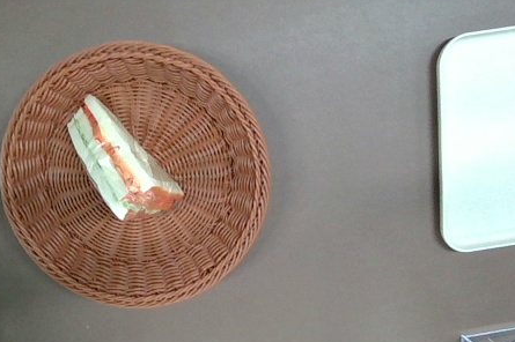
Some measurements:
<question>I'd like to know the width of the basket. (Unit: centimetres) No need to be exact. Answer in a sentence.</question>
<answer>Edge to edge, the basket spans 29 cm.</answer>
